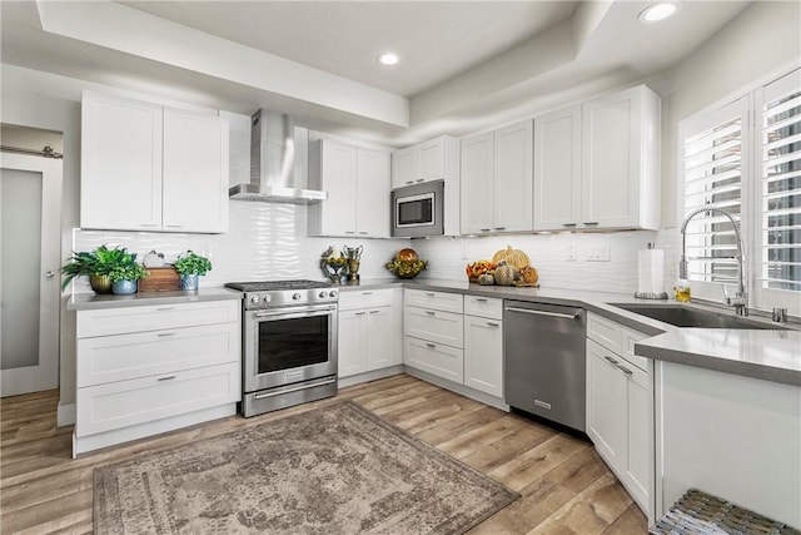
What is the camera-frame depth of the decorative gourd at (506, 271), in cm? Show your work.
Edges: (505, 260), (505, 285)
Actual size across the line of sight ≈ 23.1 cm
Apparent size = 285 − 260 = 25 px
Focal length ≈ 400 px
Depth = focal length × actual size ÷ apparent size = 400 × 23.1 ÷ 25 = 369.6 cm
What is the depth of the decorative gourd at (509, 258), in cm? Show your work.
Edges: (492, 257), (531, 264)
Actual size across the line of sight ≈ 37.8 cm
Apparent size = √((531 − 492)² + (264 − 257)²) = 40 px
Depth = focal length × actual size ÷ apparent size = 400 × 37.8 ÷ 40 = 378.0 cm
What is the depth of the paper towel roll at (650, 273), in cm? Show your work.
Edges: (651, 248), (650, 298)
Actual size across the line of sight ≈ 33.2 cm
Apparent size = √((651 − 650)² + (298 − 248)²) = 50 px
Depth = focal length × actual size ÷ apparent size = 400 × 33.2 ÷ 50 = 265.6 cm
